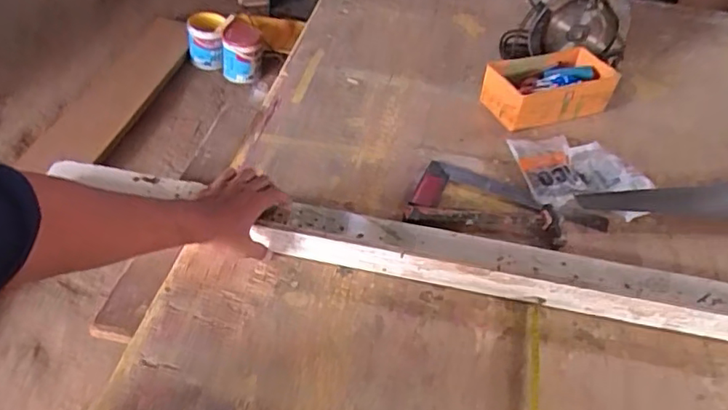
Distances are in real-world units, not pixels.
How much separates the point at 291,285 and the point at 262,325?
0.08 meters

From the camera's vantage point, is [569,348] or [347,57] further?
[347,57]

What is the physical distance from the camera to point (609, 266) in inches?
32.78

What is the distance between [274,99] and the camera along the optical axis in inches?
44.32

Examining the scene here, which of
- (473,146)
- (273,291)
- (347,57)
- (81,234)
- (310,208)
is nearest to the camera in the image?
(81,234)

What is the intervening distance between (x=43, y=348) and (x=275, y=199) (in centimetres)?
129.2

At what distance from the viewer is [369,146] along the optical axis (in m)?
1.03

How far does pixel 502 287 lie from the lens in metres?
0.78

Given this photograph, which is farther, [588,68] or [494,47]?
[494,47]

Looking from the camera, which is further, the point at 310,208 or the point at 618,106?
the point at 618,106

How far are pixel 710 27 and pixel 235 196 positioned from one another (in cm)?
139.7

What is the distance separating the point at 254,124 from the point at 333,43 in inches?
15.45

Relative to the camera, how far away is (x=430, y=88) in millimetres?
1221

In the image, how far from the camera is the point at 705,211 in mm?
956

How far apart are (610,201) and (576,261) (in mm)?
165

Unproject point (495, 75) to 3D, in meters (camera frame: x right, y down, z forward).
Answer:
(0.255, -0.251, 1.111)

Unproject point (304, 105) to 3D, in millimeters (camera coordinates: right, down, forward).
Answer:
(-119, -197, 1131)

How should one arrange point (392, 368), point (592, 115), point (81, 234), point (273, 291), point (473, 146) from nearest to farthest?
1. point (81, 234)
2. point (392, 368)
3. point (273, 291)
4. point (473, 146)
5. point (592, 115)

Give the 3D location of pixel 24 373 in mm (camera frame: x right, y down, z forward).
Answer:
(-991, 492, 1625)

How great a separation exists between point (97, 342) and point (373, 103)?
116.3 cm

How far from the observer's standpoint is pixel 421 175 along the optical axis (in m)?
1.00

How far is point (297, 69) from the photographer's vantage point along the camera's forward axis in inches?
48.30

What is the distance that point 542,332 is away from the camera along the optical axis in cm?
75.6
